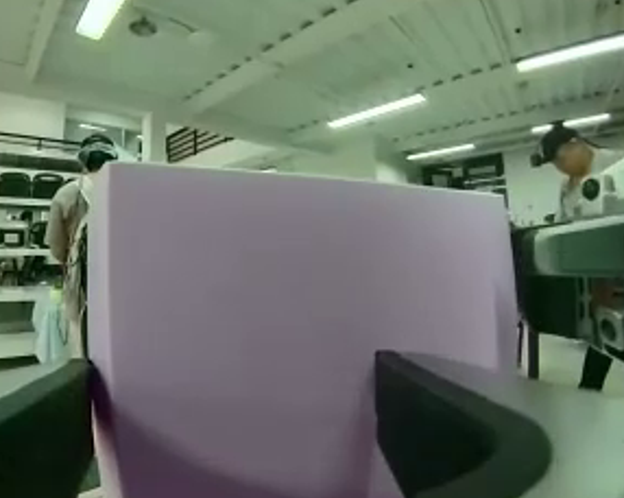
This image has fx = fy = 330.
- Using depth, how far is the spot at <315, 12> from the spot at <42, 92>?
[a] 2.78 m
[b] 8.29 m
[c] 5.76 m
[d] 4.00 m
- [a] 2.78 m
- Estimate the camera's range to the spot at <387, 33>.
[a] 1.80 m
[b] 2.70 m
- [b] 2.70 m
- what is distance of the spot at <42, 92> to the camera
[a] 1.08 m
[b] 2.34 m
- [b] 2.34 m
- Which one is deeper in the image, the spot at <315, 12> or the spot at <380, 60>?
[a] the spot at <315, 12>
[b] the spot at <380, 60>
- [b] the spot at <380, 60>
